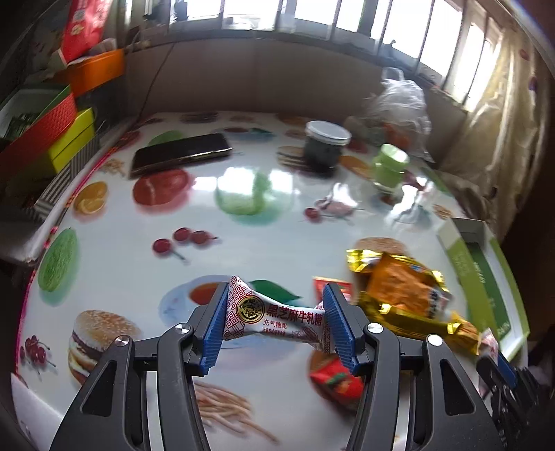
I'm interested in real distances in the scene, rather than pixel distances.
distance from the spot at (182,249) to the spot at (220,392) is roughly 13.6 centimeters
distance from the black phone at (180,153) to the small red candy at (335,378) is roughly 34.0 centimeters
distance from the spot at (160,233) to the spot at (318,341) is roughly 18.7 centimeters
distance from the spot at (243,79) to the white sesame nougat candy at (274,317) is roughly 53.3 centimeters
